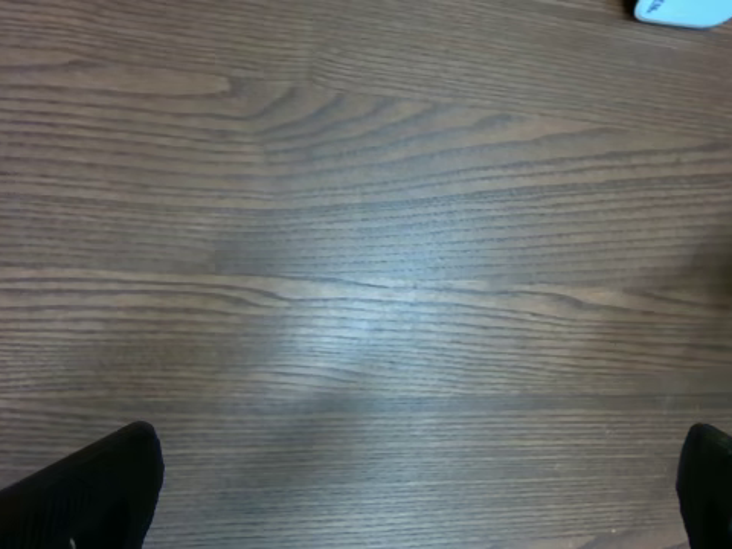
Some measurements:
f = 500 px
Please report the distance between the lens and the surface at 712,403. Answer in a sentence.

It's roughly 13.0 in from the lens.

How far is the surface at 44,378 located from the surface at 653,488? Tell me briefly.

Straight line: 14.8 in.

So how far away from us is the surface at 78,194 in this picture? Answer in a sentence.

Its depth is about 11.4 in.

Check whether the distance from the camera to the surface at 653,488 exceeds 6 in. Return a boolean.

true

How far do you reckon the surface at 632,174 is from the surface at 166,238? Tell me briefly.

Looks like 12.4 in.

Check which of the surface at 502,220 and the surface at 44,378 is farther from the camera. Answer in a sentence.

That would be the surface at 502,220.

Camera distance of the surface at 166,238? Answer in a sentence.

The camera is 11.5 in from the surface at 166,238.

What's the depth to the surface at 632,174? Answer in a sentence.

The camera is 13.6 in from the surface at 632,174.

